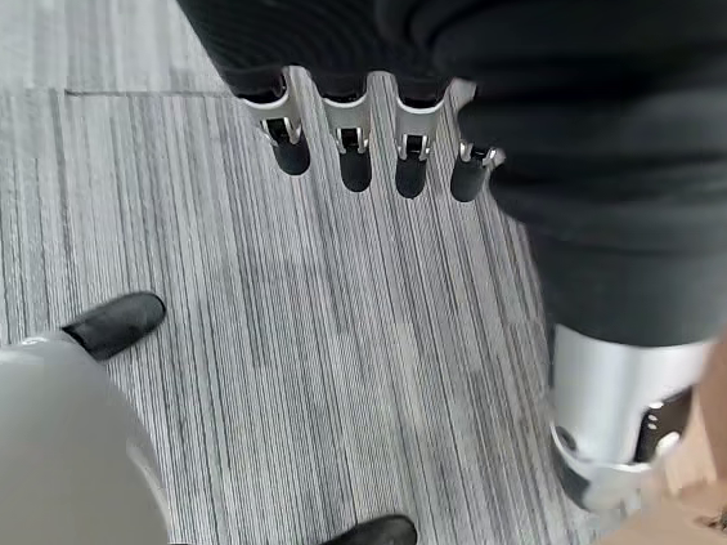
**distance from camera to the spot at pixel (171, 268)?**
~0.603m

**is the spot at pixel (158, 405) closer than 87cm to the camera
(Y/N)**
Y

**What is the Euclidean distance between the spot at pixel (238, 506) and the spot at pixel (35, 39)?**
~0.730m

